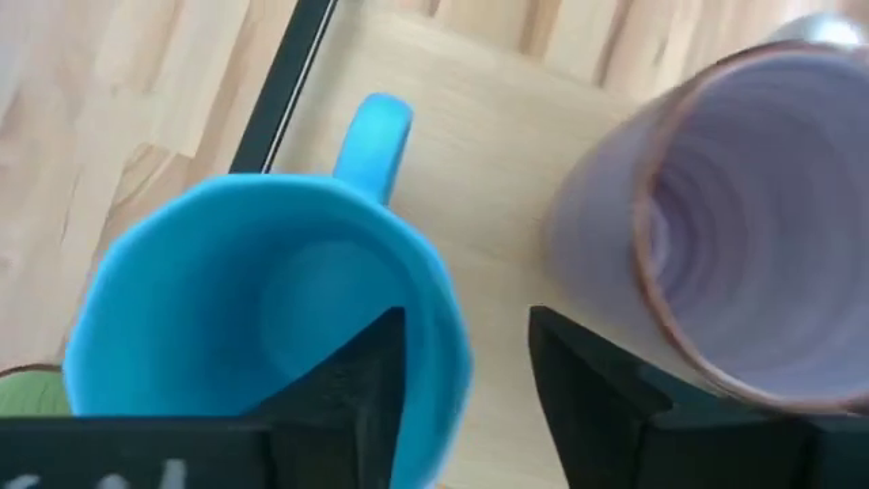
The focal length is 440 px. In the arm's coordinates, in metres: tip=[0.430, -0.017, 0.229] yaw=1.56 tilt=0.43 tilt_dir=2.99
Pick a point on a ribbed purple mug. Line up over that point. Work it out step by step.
Ribbed purple mug: pixel (708, 224)
Where the gripper would land: (441, 300)
Error right in the picture ~ 0.105 m
Error up in the picture ~ 0.032 m
Picture right, in the arm's axes = (cos(yaw), sin(yaw)) = (cos(1.56), sin(1.56)) = (0.011, 1.000)
Picture up, in the arm's axes = (-sin(yaw), cos(yaw)) = (-1.000, 0.011)
Move = error right * picture right + error up * picture up = 0.105 * (0.011, 1.000) + 0.032 * (-1.000, 0.011) = (-0.031, 0.105) m
Goal = tip + move = (0.430, -0.017) + (-0.031, 0.105) = (0.399, 0.088) m
Distance to move = sqrt((-0.031)**2 + 0.105**2) = 0.109 m
Already lined up (within 0.02 m)? 0.109 >= 0.02, so no
